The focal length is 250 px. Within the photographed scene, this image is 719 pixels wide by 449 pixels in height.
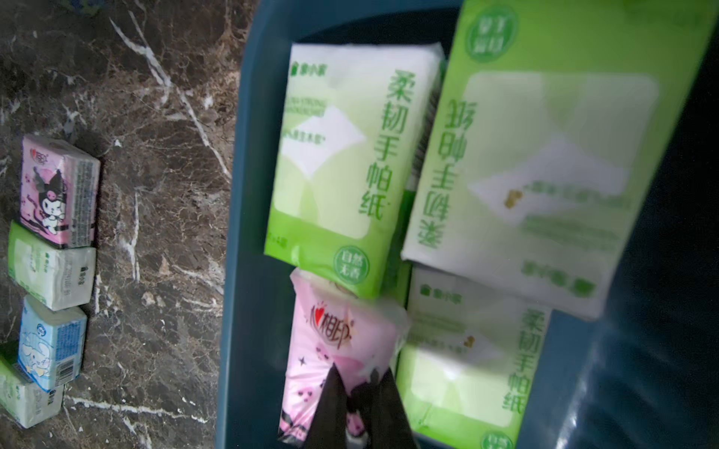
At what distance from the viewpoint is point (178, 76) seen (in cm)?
17.8

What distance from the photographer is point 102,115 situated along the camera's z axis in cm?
20.8

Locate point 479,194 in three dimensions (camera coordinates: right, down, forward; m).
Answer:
(0.034, -0.009, 0.070)

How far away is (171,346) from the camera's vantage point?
0.212m

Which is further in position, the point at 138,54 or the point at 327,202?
the point at 138,54

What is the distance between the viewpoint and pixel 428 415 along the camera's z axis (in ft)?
0.359

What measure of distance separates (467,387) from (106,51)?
1.057 feet

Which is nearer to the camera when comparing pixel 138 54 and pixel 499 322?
pixel 499 322

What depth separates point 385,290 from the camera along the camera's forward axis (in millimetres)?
90

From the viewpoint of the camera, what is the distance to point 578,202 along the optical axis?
6.2 centimetres

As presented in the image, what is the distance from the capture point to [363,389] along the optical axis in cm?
8.4

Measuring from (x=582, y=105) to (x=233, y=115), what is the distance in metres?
0.177

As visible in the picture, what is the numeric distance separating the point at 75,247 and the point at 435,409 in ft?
0.980

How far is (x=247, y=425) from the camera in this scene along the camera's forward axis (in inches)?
4.38

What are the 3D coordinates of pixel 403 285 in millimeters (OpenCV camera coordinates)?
(20, 21, 104)

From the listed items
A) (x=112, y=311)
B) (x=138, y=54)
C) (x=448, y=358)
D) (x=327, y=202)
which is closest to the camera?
(x=327, y=202)

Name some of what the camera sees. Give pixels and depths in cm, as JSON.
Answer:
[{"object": "pink pack", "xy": [330, 350], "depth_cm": 8.9}]

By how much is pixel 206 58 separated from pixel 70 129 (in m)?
0.165
